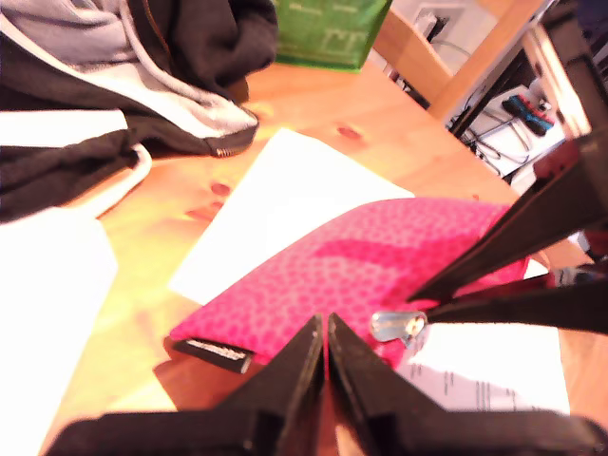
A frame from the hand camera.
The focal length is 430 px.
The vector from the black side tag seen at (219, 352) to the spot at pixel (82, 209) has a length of 14.1 centimeters.
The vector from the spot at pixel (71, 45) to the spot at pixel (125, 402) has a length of 25.5 centimeters.
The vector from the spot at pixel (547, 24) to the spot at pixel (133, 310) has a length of 24.2 centimeters.
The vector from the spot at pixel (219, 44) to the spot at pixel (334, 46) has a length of 18.3 centimeters.
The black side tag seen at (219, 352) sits 20.4 centimeters from the camera.
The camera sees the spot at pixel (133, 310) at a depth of 24.8 centimeters.
